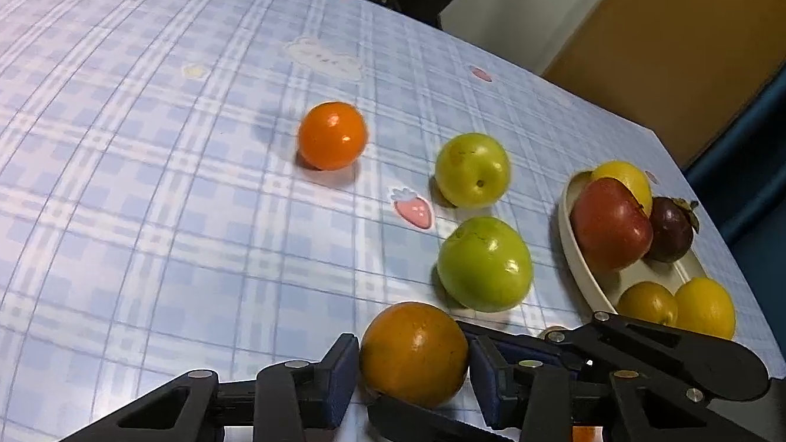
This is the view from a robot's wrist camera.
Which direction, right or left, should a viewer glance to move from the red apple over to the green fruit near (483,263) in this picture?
left
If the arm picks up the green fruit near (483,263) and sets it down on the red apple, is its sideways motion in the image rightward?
yes
